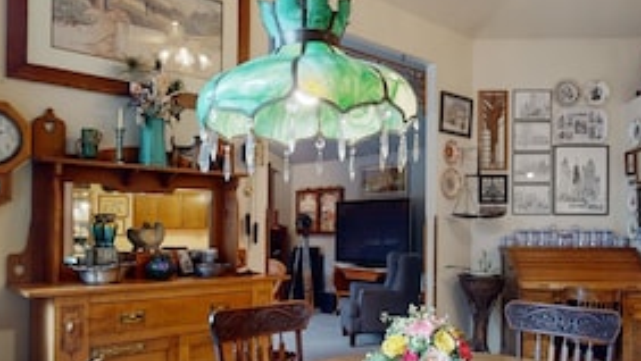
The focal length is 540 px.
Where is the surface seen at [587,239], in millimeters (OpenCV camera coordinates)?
(2419, 542, 4643)

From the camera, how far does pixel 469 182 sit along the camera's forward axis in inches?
196

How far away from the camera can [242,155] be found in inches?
142

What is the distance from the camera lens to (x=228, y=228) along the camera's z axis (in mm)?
3317

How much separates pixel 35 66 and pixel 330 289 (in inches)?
239

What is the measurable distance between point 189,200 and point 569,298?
9.84 feet

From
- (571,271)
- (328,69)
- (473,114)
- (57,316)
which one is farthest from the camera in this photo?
(473,114)

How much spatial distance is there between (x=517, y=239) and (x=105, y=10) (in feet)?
12.2

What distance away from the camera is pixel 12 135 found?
269 centimetres

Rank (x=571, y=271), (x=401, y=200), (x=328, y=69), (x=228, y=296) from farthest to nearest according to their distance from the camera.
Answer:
(x=401, y=200) > (x=571, y=271) > (x=228, y=296) > (x=328, y=69)

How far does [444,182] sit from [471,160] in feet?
1.37

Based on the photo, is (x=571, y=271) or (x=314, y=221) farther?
(x=314, y=221)

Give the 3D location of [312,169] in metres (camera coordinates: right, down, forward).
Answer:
(-0.08, -0.14, 9.14)

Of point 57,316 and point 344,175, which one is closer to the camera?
point 57,316

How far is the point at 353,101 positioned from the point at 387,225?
18.9 ft

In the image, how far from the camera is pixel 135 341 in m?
2.61

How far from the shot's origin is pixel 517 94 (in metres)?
5.02

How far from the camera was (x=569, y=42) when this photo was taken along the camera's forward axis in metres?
4.94

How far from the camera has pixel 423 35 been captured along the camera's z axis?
4.72 m

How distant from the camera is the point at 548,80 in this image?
497 cm

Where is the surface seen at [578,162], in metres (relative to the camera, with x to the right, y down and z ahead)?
(2.38, -0.15, 4.81)

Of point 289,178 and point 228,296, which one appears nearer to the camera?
point 228,296

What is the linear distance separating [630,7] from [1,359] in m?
5.18
